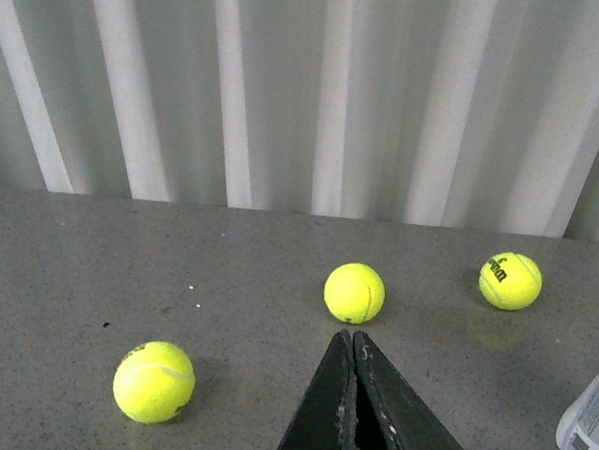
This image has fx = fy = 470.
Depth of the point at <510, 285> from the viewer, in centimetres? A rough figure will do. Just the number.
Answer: 53
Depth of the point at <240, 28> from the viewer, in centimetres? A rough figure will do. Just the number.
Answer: 60
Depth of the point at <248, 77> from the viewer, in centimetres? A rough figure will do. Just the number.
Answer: 63
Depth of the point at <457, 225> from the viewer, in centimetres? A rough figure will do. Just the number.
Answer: 74
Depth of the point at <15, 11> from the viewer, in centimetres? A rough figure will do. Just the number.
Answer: 62
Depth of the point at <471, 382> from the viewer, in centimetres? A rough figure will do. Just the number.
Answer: 46
